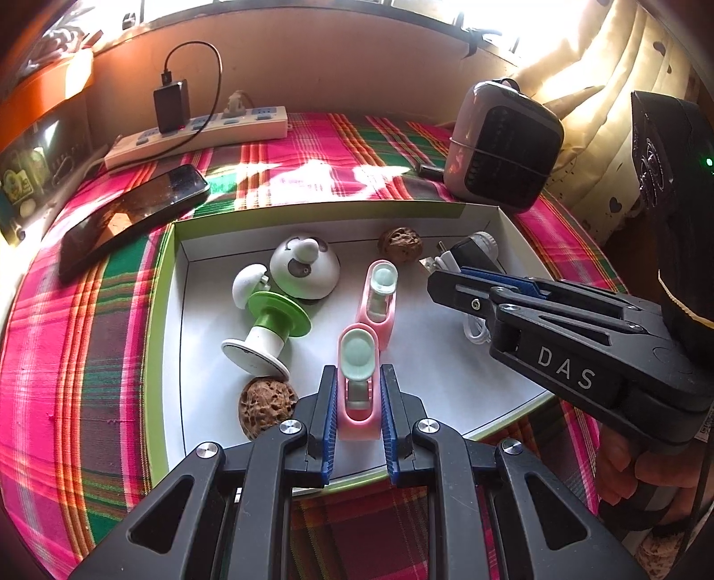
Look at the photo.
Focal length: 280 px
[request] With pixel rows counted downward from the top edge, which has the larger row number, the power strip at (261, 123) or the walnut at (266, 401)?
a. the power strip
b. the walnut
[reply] b
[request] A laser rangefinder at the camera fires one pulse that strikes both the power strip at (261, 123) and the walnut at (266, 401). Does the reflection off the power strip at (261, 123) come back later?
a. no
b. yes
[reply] b
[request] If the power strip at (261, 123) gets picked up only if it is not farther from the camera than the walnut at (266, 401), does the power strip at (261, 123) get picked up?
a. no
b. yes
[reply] a
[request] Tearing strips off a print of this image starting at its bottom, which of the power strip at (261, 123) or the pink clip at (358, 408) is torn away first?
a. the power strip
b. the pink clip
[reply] b
